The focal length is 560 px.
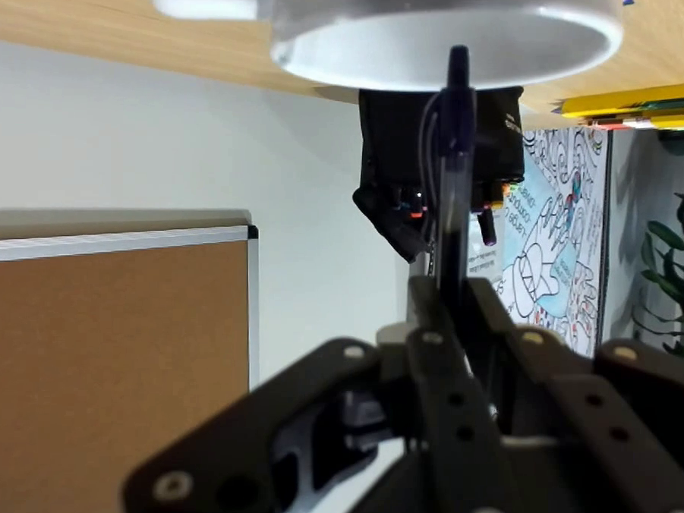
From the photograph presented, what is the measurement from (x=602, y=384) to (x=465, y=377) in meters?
0.03

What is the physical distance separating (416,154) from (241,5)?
47.0cm

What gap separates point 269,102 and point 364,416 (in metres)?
0.68

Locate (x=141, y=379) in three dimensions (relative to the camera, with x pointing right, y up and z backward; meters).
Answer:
(-0.226, -0.140, -0.633)

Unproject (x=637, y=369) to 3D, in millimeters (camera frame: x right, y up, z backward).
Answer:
(61, -23, -114)

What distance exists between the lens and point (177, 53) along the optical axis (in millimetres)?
517

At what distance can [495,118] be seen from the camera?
600 millimetres

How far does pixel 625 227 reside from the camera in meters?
2.16

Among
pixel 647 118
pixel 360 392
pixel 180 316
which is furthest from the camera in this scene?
pixel 647 118

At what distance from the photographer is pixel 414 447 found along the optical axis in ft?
0.33

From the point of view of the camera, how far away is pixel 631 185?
7.132 feet

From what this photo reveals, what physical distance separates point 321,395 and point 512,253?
1.37 m

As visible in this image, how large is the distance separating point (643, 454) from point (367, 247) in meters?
0.86

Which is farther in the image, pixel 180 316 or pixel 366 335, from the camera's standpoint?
pixel 366 335

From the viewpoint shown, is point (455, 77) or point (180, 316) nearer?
point (455, 77)

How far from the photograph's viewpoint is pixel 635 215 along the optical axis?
7.387 feet

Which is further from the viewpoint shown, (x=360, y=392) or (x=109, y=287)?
(x=109, y=287)

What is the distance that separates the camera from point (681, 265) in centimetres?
213.7

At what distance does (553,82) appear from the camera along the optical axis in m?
0.65

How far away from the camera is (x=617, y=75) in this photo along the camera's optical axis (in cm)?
61.4

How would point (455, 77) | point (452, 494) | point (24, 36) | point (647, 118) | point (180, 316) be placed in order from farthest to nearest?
point (647, 118)
point (180, 316)
point (24, 36)
point (455, 77)
point (452, 494)

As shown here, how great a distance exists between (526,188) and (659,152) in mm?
1415

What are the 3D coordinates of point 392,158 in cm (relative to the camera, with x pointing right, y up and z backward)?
(5.6, 10.9, -62.0)
